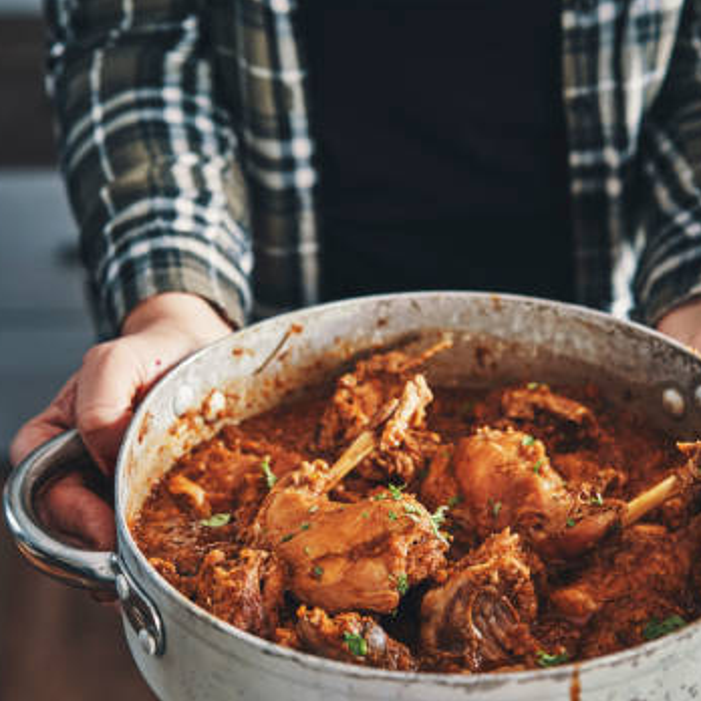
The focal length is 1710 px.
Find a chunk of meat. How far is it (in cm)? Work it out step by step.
Location: (349, 544)
Edge pixels: (258, 518), (438, 567)
Span in pixels = sqrt((438 - 258)**2 + (567 - 518)**2) = 187 px
Actual span ~ 7.9 cm
Distance from the camera = focal length * actual span / span in pixels = 1710 * 7.9 / 187 = 72.2 cm
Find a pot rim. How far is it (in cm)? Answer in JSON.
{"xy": [442, 681], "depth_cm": 62.5}
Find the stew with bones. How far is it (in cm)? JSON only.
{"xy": [454, 520], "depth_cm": 77.5}
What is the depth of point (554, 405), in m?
0.830
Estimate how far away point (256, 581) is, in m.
0.712
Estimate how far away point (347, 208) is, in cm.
104.2
